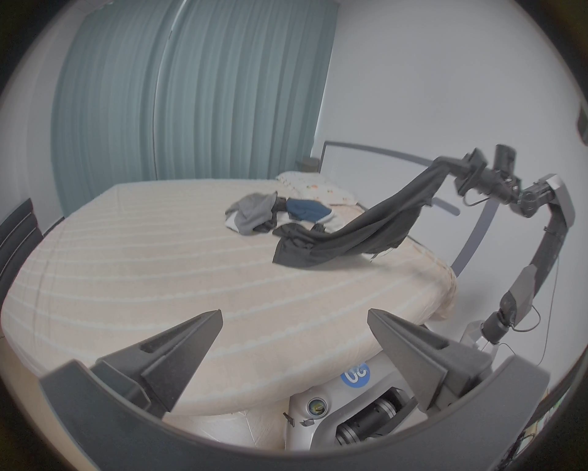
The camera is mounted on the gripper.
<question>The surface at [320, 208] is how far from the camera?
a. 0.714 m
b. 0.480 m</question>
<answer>a</answer>
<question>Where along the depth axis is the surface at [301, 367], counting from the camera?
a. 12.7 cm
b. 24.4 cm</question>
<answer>b</answer>
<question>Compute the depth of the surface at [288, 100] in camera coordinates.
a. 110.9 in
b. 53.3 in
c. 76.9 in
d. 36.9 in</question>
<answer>b</answer>
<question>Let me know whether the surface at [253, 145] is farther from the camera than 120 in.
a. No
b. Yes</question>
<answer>a</answer>
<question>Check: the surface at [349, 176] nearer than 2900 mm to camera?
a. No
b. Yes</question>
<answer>b</answer>
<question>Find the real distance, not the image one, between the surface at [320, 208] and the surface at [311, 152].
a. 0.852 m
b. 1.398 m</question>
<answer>b</answer>
